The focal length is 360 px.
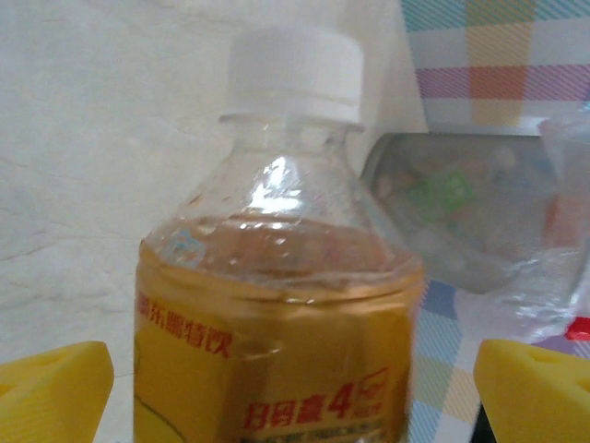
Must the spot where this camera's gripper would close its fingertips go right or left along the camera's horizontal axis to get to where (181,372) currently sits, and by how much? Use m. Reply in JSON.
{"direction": "left", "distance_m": 0.020}

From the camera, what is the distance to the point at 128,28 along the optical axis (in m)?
0.207

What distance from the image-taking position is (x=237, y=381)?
60 millimetres

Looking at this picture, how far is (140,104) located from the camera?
0.223 m

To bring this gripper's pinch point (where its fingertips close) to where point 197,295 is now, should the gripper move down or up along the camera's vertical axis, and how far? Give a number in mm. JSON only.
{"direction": "up", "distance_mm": 22}

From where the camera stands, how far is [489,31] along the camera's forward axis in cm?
53.8

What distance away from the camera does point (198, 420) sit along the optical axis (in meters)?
0.063

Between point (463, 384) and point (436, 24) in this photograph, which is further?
point (463, 384)

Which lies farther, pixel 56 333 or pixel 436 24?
pixel 436 24

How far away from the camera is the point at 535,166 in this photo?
42.0 centimetres

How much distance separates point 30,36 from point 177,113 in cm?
9.0

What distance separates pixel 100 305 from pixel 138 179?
0.084 metres

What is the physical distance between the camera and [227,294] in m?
0.062

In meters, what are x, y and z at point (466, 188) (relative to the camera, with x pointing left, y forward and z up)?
(-0.222, 0.454, 0.043)

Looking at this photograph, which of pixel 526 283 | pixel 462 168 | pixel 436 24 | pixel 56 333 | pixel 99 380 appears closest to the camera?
pixel 99 380

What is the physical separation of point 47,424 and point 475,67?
28.39 inches

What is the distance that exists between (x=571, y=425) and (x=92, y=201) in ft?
0.746

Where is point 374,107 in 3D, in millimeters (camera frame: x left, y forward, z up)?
(-122, 519, 165)

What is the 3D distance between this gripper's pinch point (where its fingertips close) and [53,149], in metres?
0.174

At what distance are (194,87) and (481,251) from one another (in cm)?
38.7

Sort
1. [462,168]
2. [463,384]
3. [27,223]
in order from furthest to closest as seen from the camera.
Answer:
1. [463,384]
2. [462,168]
3. [27,223]

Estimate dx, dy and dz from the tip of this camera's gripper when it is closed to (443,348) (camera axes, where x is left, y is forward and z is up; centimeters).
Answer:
(-31.1, 63.4, -21.9)

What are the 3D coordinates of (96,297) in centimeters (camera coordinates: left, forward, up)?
(12.2, 22.7, -4.7)

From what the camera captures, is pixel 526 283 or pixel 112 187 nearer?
pixel 112 187

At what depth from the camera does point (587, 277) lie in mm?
376

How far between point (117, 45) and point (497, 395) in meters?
0.237

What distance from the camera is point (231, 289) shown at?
0.206ft
